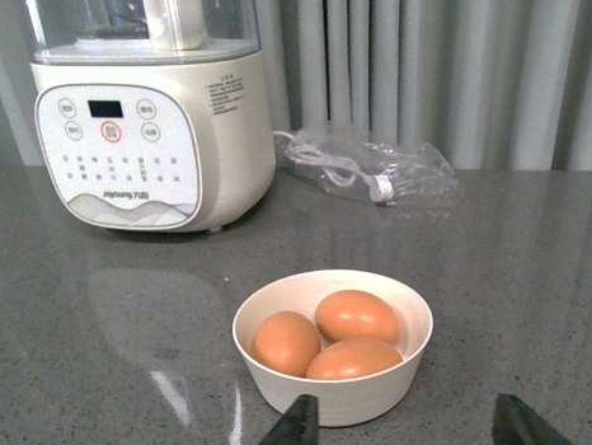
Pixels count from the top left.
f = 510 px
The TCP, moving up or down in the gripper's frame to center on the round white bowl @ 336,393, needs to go 103 mm down.
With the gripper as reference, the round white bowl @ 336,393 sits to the left.
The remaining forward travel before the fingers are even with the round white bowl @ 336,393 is 123 mm.
